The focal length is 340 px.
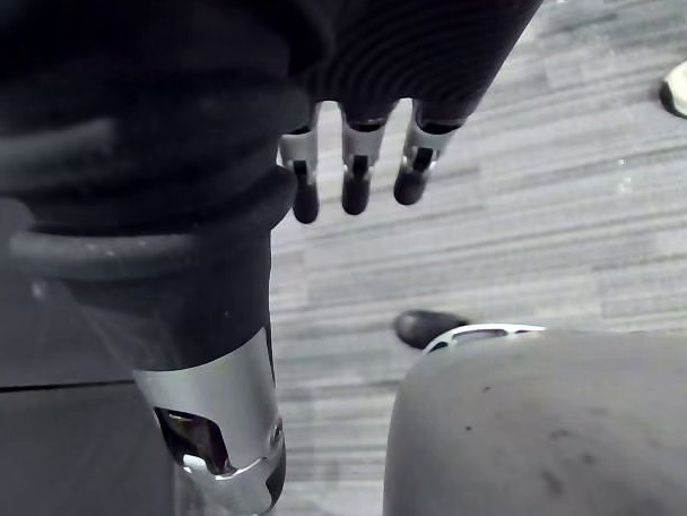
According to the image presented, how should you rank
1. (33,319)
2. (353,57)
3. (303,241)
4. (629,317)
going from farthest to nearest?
1. (303,241)
2. (629,317)
3. (33,319)
4. (353,57)

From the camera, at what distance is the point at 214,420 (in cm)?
6.7

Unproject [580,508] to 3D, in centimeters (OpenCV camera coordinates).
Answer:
(5.6, 5.9, 7.8)

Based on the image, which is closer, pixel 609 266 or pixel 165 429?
pixel 165 429

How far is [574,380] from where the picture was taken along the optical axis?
91 millimetres

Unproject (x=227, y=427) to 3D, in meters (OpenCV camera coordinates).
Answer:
(-0.024, 0.035, 0.070)

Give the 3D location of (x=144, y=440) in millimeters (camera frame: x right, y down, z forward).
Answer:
(-209, 191, 351)

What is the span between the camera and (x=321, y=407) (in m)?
0.573

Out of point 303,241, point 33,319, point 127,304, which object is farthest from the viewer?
point 303,241

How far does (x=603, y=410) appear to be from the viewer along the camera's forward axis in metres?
0.078

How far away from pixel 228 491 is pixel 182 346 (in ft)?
0.152

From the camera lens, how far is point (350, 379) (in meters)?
0.570

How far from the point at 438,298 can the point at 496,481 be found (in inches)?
19.77

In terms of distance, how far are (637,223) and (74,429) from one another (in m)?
0.732

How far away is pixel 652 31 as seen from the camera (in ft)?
1.820

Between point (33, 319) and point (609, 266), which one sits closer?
point (33, 319)

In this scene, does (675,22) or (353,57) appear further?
(675,22)

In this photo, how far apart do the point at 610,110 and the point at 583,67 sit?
88 mm

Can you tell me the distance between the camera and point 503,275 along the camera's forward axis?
0.543 metres

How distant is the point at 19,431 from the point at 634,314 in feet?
2.310

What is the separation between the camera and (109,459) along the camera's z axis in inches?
12.22

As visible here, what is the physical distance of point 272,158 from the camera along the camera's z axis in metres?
0.061

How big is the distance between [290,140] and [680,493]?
143 millimetres
